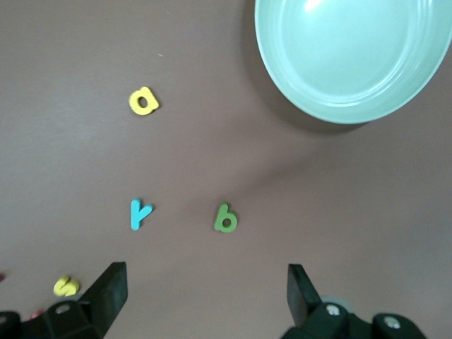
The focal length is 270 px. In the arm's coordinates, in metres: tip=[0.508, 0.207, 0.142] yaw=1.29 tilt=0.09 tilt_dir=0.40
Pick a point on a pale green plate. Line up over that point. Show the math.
Pale green plate: pixel (353, 49)
Where the gripper would land: (209, 198)
Gap right in the picture ≈ 0.154 m
Gap up in the picture ≈ 0.159 m
Picture right, in the arm's axes = (cos(yaw), sin(yaw)) = (cos(1.29), sin(1.29)) = (0.277, 0.961)
Picture up, in the arm's axes = (-sin(yaw), cos(yaw)) = (-0.961, 0.277)
Move = gap right * picture right + gap up * picture up = 0.154 * (0.277, 0.961) + 0.159 * (-0.961, 0.277) = (-0.110, 0.192) m
Target = tip + move = (0.508, 0.207) + (-0.110, 0.192) = (0.398, 0.399) m
Length of the move = sqrt((-0.110)^2 + 0.192^2) = 0.221 m
Lined up before moving (within 0.02 m)? 0.221 >= 0.02, so no
